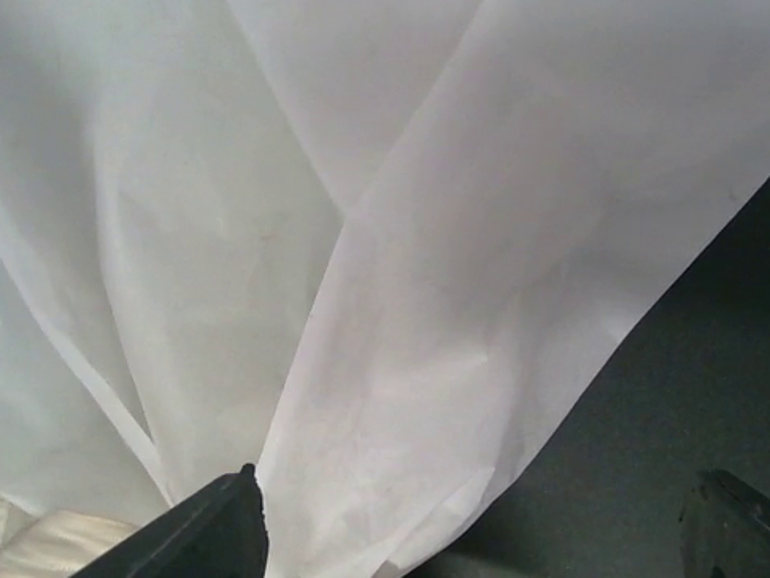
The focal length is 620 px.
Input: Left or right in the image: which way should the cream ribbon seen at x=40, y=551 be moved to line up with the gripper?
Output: Right.
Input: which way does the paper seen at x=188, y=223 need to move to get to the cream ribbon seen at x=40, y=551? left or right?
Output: Left.
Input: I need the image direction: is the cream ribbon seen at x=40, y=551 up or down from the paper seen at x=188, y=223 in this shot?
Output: Down.
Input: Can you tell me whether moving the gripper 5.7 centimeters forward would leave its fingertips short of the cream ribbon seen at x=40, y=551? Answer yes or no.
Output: No.
